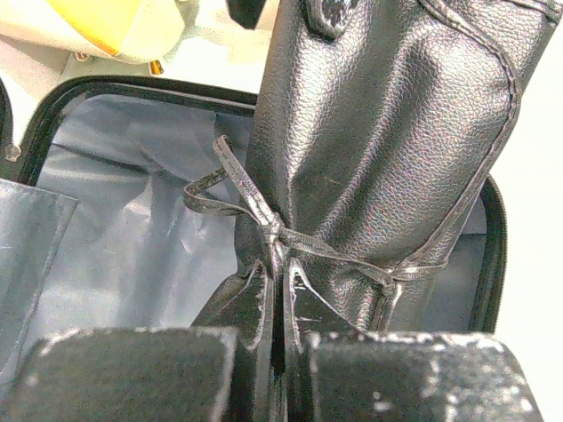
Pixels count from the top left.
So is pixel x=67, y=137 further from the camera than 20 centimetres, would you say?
yes
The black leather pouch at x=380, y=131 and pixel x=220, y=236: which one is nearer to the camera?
The black leather pouch at x=380, y=131 and pixel x=220, y=236 differ in depth, and the closer of them is the black leather pouch at x=380, y=131.
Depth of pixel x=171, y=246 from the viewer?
The camera sees pixel x=171, y=246 at a depth of 37.6 centimetres.
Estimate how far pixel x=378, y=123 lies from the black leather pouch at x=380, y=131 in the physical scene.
The 3D distance between the black leather pouch at x=380, y=131 and pixel x=378, y=123 comes to 0.3 centimetres.
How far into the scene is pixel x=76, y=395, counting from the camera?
From where the picture was taken, pixel x=76, y=395 is about 3.1 centimetres away.
